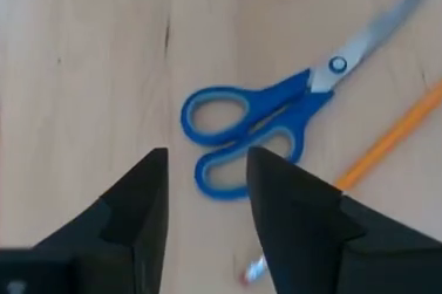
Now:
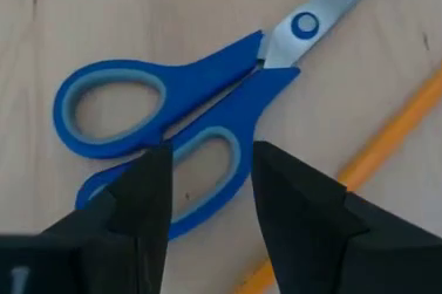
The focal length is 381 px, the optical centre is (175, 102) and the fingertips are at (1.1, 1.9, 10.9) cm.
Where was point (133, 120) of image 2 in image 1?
[229, 122]
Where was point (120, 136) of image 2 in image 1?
[220, 132]
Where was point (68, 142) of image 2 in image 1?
[189, 135]
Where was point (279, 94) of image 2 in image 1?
[321, 108]
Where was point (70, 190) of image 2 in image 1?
[190, 163]
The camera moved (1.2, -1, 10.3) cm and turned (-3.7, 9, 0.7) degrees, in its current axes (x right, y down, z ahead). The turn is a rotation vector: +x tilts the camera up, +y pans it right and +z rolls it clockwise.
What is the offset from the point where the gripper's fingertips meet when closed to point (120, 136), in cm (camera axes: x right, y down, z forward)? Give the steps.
Same point in image 1: (220, 132)
Lens distortion: small
Corrected for the turn = (220, 132) rotated by (3.7, -9, -0.7) degrees = (160, 107)
Parallax in x = 160 − 120 = 40 px
Pixels from centre = 160 − 175 = -15 px
Depth = (focal length × move right − pixels from centre × move ahead) / parallax = (381 × 1.2 − (-15) × 10.3) / 40 = (457.2 − (-154.5)) / 40 = 611.7 / 40 = 15.3 cm
Right of the camera = (x − centre x) × depth / focal length = (120 − 175) × 15.3 / 381 = -2.2 cm
Down from the camera = (y − centre y) × depth / focal length = (136 − 102) × 15.3 / 381 = 1.4 cm
From the fingertips = (right, down, depth) − fingertips = (-2.2, 1.4, 15.3) − (1.1, 1.9, 10.9) = (-3.3, -0.5, 4.4) cm
Would the fingertips close on that exact spot? no
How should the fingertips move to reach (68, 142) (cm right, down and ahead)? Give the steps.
Same point in image 1: (189, 135)
Lens distortion: small
Corrected for the turn = (189, 135) rotated by (3.7, -9, -0.7) degrees = (129, 111)
Parallax in x = 129 − 68 = 61 px
Pixels from centre = 129 − 175 = -46 px
Depth = (focal length × move right − pixels from centre × move ahead) / parallax = (381 × 1.2 − (-46) × 10.3) / 61 = (457.2 − (-473.8)) / 61 = 931 / 61 = 15.3 cm
Right of the camera = (x − centre x) × depth / focal length = (68 − 175) × 15.3 / 381 = -4.3 cm
Down from the camera = (y − centre y) × depth / focal length = (142 − 102) × 15.3 / 381 = 1.6 cm
From the fingertips = (right, down, depth) − fingertips = (-4.3, 1.6, 15.3) − (1.1, 1.9, 10.9) = (-5.4, -0.3, 4.4) cm
Would the fingertips close on that exact spot? no
